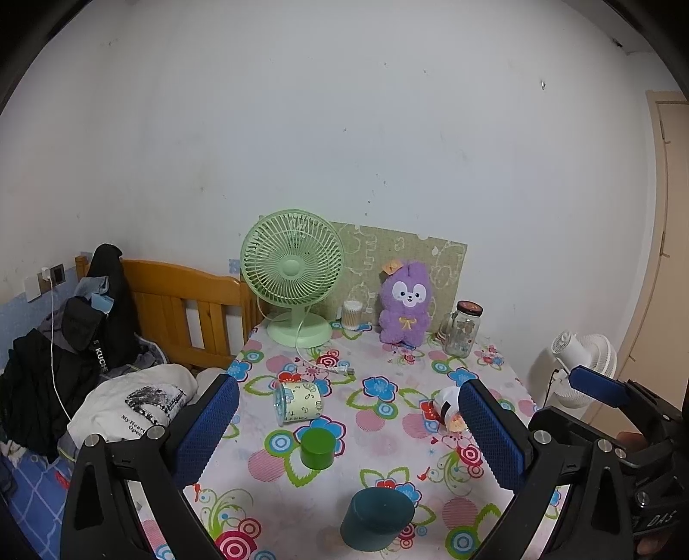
Q: Checking: how far is the swab pot at (x=352, y=315) from my camera right now?
(A) 74.2 centimetres
(B) 37.3 centimetres
A: A
Q: For the log: distance between the green desk fan at (x=293, y=276) and the floral-cloth table at (x=387, y=431)?
(A) 114.5 centimetres
(B) 19.0 centimetres
(C) 63.0 centimetres
(D) 34.6 centimetres
A: D
Q: Measured from the camera, is the green desk fan at (x=293, y=276) farther than the small green cup at (x=318, y=447)?
(A) Yes
(B) No
A: A
Q: The white cup at (x=448, y=407) and the small green cup at (x=318, y=447): distance?
(A) 23.6 centimetres
(B) 46.7 centimetres
A: A
Q: Determine whether the dark teal cup at (x=377, y=526) is positioned farther from the camera than the white fan at (x=572, y=351).
(A) Yes
(B) No
A: B
Q: Estimate the distance between the camera and the spot at pixel (x=209, y=439).
(A) 16.6 centimetres
(B) 35.3 centimetres
(C) 7.8 centimetres
A: C
